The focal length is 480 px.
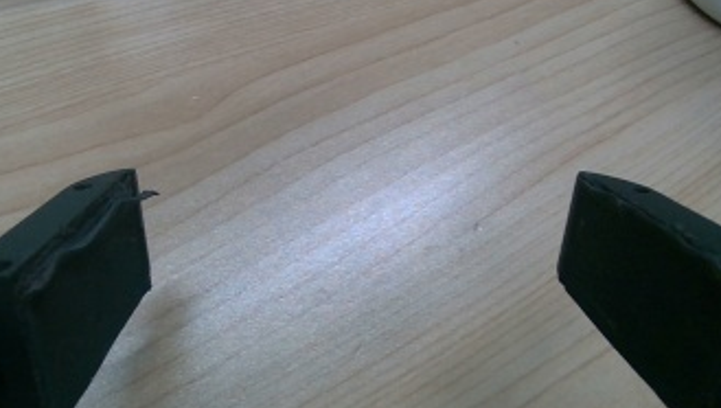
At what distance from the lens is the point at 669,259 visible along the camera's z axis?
75 mm

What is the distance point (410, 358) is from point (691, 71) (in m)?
0.168

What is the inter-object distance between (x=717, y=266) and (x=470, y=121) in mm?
100

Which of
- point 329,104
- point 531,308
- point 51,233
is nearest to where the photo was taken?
point 51,233

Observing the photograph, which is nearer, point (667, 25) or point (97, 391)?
point (97, 391)

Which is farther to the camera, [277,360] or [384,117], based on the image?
[384,117]

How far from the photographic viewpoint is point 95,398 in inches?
3.95

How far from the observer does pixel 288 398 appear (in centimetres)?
10.9

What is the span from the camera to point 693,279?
0.071 meters

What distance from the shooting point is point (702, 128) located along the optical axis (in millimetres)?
181

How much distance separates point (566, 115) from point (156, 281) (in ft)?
0.471

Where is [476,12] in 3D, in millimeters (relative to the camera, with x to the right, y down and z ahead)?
(45, -75, 190)

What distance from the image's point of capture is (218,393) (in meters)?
0.106

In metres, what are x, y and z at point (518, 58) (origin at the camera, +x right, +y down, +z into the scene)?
(0.058, -0.054, 0.181)

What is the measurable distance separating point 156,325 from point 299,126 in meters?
0.071

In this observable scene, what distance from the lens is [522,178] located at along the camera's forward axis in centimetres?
15.3

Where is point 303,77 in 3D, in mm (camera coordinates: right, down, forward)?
(-19, -42, 156)

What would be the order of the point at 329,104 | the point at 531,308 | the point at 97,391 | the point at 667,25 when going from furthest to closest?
the point at 667,25
the point at 329,104
the point at 531,308
the point at 97,391

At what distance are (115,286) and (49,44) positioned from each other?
0.350 feet

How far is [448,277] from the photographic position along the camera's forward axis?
132 millimetres

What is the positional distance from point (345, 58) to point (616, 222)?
0.353 ft

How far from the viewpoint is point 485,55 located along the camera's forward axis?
0.583 ft

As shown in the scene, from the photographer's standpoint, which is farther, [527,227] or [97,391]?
[527,227]
